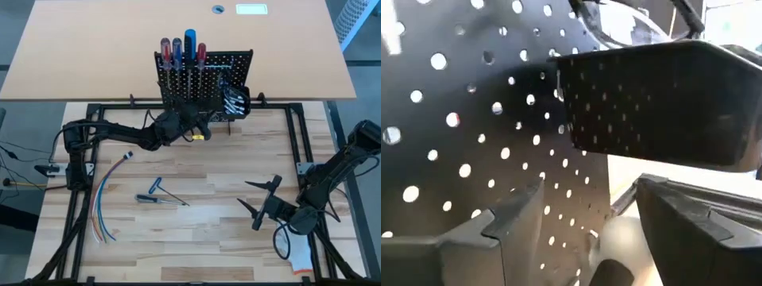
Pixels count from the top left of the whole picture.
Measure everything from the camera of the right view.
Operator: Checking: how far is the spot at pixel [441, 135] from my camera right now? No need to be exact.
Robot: 11 centimetres
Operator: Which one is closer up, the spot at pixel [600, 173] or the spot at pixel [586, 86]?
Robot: The spot at pixel [586, 86]
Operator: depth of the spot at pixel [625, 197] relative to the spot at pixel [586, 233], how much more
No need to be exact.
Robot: 29 centimetres
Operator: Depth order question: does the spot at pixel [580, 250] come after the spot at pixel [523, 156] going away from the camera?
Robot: Yes
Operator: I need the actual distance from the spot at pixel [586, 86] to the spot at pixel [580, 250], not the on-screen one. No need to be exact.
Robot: 14 centimetres
